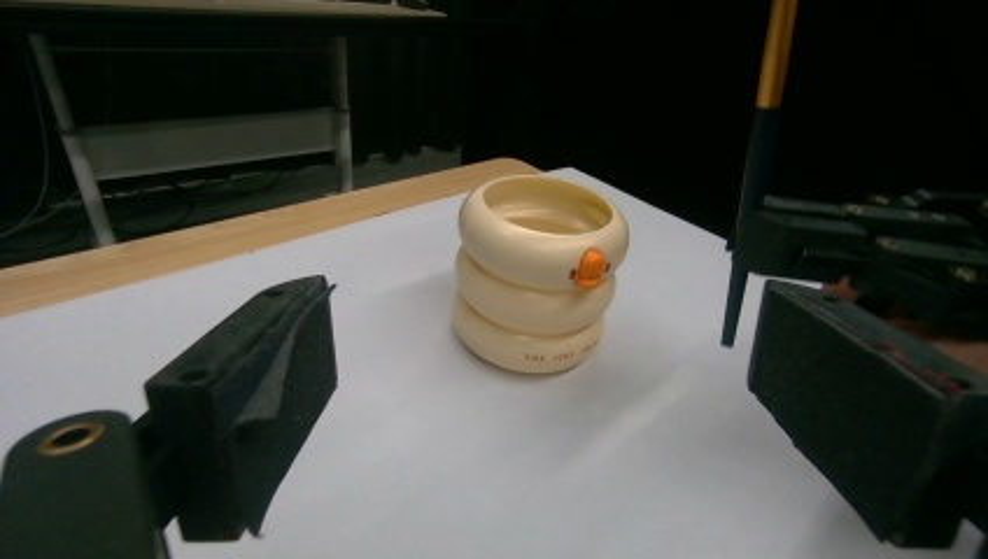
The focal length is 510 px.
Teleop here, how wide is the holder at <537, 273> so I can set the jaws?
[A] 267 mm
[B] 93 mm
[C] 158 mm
[B] 93 mm
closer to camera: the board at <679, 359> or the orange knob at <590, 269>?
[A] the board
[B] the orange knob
[B] the orange knob
